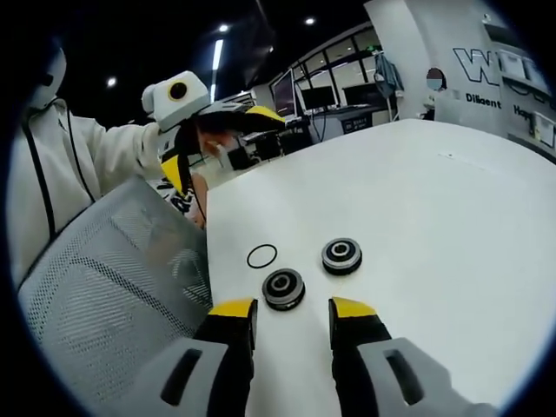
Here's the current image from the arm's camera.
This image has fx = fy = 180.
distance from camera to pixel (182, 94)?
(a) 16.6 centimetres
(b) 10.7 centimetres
a

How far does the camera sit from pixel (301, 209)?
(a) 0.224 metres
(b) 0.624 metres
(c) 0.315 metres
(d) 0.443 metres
c

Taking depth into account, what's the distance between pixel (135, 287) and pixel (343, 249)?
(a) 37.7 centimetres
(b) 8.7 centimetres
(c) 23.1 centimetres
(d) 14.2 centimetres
c

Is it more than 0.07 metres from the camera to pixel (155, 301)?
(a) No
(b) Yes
b

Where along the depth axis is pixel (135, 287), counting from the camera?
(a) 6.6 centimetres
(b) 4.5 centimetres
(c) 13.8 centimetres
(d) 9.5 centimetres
c

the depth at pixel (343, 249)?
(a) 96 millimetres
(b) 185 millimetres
b

